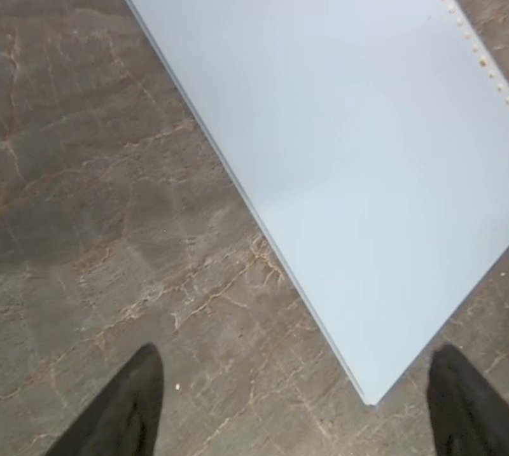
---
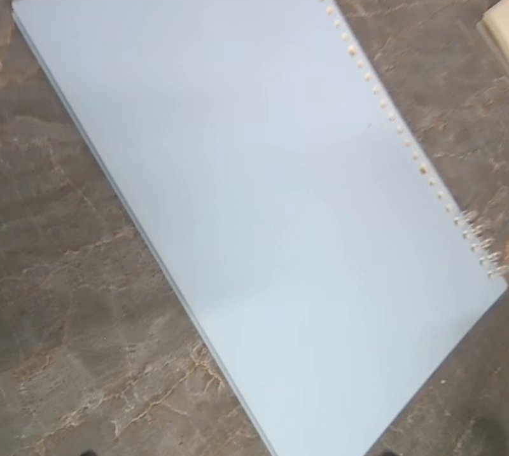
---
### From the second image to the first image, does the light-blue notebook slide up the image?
yes

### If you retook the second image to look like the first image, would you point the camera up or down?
down

